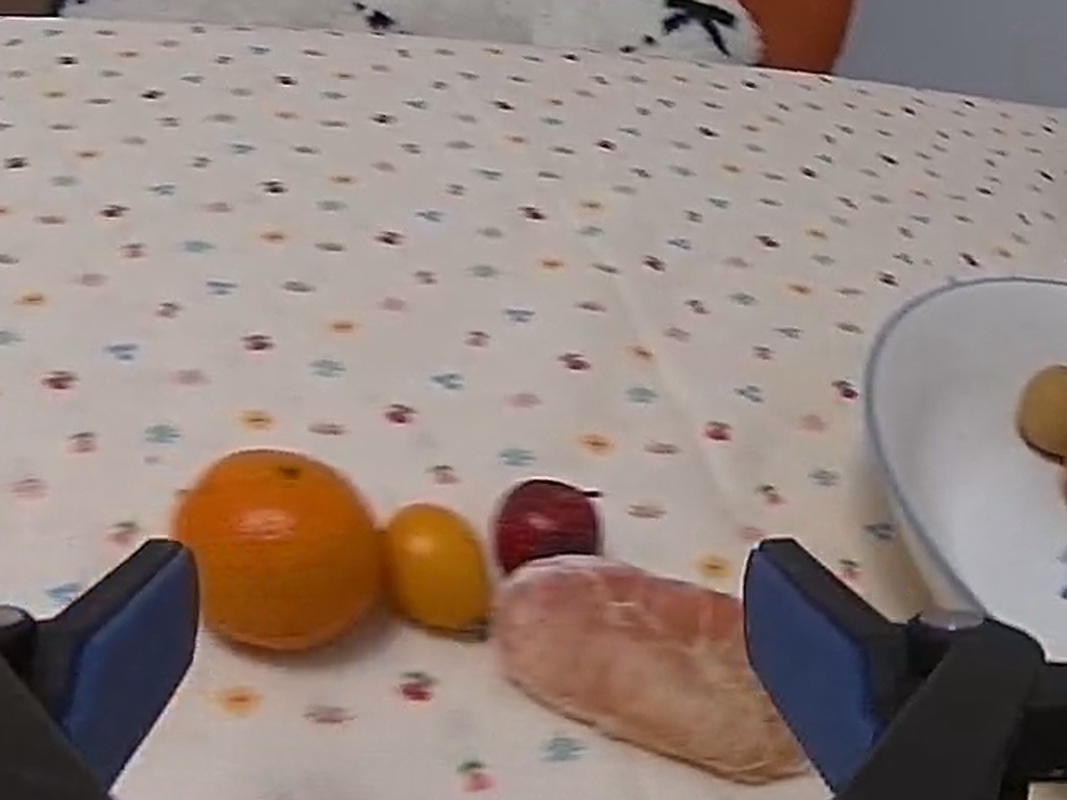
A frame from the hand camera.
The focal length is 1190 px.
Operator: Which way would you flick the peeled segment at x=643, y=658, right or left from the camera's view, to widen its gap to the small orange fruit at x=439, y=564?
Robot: right
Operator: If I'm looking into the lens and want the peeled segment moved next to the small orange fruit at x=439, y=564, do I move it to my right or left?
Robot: right
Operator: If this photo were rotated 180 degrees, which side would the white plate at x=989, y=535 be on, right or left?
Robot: left
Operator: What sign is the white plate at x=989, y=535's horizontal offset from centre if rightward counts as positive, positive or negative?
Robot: positive
